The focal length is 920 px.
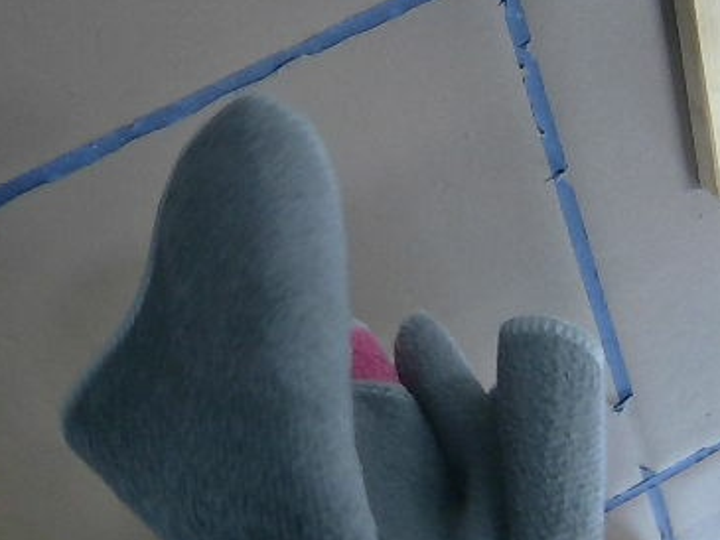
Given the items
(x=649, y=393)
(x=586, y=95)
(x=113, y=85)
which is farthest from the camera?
(x=649, y=393)

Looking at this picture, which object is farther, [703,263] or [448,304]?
[703,263]

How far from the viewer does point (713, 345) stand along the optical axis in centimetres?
60.1

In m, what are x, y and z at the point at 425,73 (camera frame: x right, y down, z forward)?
(0.032, -0.096, 0.444)

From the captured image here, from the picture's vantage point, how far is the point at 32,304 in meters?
0.439

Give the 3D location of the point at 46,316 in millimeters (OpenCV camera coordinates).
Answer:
(-151, 22, 444)

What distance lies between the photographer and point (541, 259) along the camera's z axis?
0.522m

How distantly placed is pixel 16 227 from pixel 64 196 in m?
0.026

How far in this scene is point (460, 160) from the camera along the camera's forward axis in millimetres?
474

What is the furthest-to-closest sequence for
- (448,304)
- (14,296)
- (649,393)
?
(649,393)
(448,304)
(14,296)

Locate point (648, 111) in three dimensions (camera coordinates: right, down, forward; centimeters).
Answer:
(15.6, -8.6, 49.4)

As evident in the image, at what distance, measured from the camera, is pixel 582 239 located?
20.67 inches

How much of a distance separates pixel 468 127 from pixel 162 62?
15.8 cm

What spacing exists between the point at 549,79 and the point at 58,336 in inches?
10.92

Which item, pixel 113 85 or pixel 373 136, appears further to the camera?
pixel 373 136

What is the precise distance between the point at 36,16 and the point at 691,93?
334 mm

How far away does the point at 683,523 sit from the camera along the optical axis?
2.236 ft

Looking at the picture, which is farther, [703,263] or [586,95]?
[703,263]

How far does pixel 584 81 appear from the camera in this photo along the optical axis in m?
0.474

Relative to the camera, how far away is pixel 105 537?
520mm

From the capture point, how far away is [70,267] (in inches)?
17.13

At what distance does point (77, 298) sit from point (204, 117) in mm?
109

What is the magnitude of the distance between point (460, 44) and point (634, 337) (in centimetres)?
23.6
